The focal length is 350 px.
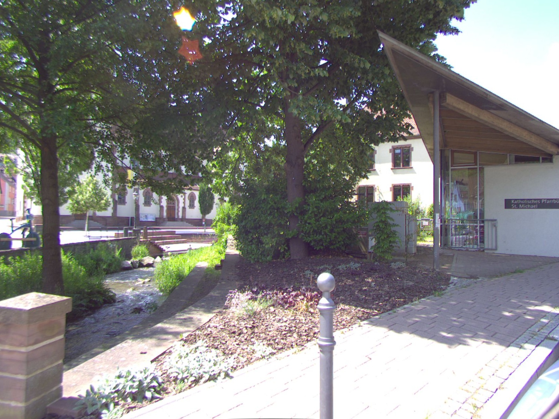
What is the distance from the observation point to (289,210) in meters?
9.54

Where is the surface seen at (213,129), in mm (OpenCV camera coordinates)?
(-2431, -2846, 12711)

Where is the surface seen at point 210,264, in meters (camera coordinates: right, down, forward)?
(-2.99, 2.32, 15.06)

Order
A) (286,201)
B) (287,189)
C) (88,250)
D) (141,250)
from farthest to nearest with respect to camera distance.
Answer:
(141,250)
(88,250)
(287,189)
(286,201)

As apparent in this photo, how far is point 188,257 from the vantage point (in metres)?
19.2

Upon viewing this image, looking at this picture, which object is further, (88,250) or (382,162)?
(382,162)

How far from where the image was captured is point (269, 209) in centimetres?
1011

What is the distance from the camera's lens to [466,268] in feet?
26.4

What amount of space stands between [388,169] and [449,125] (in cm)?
2052

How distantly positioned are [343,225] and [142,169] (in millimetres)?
9089

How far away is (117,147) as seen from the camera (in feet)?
41.0

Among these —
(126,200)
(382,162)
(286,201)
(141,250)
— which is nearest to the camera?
(286,201)

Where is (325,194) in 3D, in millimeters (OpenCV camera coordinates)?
(1388, -433, 10517)

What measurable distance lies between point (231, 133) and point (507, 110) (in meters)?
9.30

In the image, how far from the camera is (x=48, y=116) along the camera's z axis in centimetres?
822

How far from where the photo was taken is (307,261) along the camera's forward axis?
8.71 m

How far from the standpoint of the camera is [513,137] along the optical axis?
34.5 feet

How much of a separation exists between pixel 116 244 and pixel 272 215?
17529 millimetres

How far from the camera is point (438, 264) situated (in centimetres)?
783

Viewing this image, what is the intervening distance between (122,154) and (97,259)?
917 centimetres

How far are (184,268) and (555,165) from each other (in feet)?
45.2

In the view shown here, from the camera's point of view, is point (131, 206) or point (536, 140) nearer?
point (536, 140)

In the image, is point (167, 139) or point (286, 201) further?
point (167, 139)
